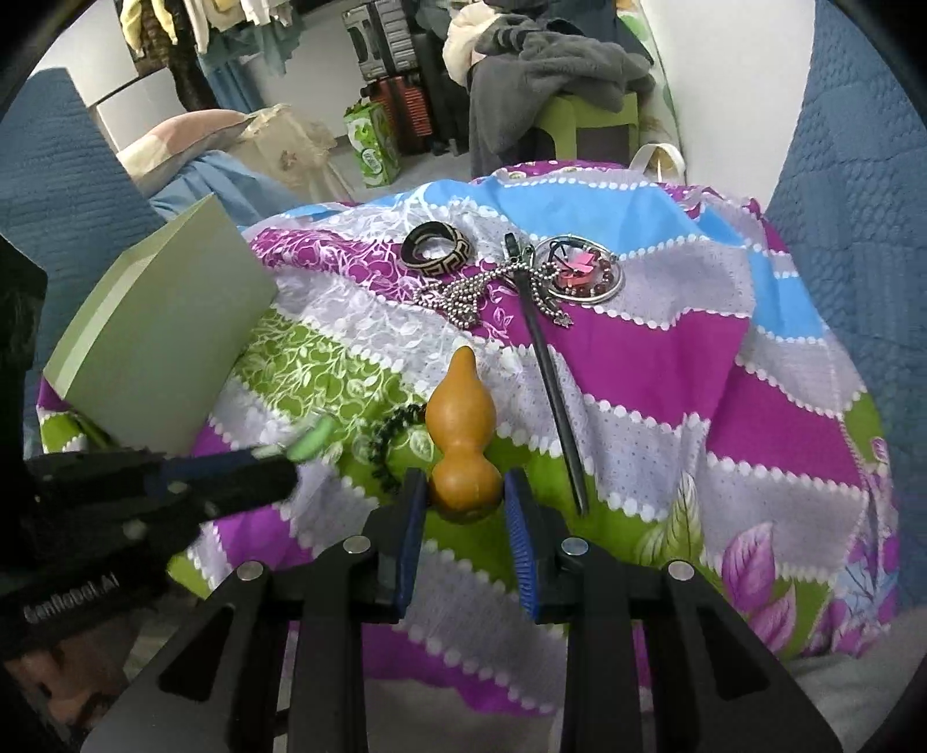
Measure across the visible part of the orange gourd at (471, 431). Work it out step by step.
Real span ≈ 2.6 cm
Edge pixels: (429, 435), (495, 429)
Span in pixels = √((495 − 429)² + (435 − 429)²) = 66 px
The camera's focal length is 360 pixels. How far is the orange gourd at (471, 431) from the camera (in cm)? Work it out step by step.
Depth = focal length × real span / span in pixels = 360 × 2.6 / 66 = 14.2 cm
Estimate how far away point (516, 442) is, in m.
0.167
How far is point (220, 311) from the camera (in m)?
0.201
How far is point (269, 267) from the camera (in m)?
0.266
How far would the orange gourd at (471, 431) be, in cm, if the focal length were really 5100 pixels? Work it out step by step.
Depth = focal length × real span / span in pixels = 5100 × 2.6 / 66 = 200.9 cm
